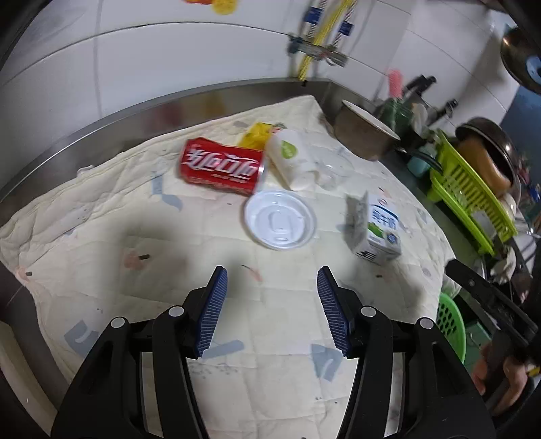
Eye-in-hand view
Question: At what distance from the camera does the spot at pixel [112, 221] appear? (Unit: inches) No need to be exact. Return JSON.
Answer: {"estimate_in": 8}

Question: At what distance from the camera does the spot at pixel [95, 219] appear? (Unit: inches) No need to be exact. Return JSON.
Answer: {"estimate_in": 7}

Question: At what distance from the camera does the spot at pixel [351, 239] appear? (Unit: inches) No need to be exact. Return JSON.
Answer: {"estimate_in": 12}

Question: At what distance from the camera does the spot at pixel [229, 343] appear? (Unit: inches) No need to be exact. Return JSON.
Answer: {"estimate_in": 7}

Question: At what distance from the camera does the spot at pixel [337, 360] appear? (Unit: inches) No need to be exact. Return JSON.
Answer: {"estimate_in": 7}

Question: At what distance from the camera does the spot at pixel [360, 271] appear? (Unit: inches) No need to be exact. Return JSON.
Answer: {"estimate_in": 11}

